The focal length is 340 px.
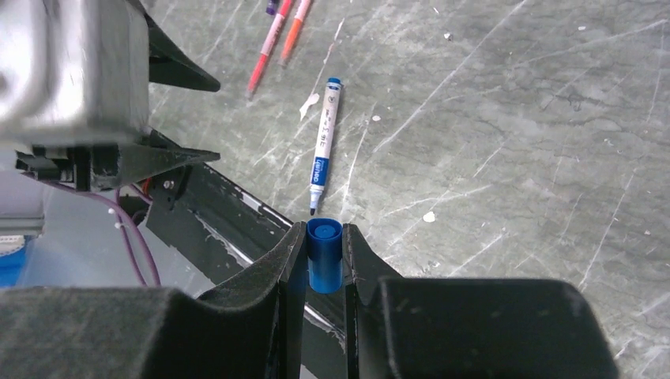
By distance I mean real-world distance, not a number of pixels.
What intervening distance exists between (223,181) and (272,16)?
209 mm

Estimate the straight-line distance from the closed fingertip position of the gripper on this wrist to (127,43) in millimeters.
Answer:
97

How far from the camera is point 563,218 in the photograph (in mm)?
247

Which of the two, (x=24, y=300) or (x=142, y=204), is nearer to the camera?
(x=24, y=300)

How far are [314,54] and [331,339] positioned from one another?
294 millimetres

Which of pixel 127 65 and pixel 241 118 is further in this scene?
pixel 241 118

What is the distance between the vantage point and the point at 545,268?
25.0cm

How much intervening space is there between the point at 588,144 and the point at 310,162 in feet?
0.79

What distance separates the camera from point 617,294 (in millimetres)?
228

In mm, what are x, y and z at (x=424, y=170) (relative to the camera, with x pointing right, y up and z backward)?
(73, 16, -301)

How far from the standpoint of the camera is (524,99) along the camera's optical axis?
266 millimetres

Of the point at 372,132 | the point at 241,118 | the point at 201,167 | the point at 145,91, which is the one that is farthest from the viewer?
the point at 201,167

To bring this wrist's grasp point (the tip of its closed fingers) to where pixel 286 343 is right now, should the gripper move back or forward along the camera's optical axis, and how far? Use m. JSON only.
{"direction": "back", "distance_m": 0.071}

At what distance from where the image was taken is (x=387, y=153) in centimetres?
32.0

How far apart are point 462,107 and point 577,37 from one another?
0.09 metres

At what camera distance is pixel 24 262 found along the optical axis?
0.68m

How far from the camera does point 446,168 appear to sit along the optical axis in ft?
0.96

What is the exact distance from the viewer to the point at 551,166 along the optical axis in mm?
253

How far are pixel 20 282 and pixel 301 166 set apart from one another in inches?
28.20

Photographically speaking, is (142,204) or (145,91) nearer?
(145,91)

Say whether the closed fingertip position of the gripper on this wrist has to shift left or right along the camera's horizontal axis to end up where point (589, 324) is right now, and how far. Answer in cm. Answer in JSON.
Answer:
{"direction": "right", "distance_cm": 3.0}

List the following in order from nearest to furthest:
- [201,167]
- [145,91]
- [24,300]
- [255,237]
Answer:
1. [24,300]
2. [145,91]
3. [255,237]
4. [201,167]

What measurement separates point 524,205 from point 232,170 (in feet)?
1.04

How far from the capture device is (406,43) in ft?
1.05

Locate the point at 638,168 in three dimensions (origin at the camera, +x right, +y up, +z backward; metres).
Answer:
(0.200, 0.013, -0.228)

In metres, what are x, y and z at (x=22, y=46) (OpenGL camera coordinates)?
(-0.073, 0.033, -0.078)

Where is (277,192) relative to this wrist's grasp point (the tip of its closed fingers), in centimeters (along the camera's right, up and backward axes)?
(-6.5, 1.4, -23.2)
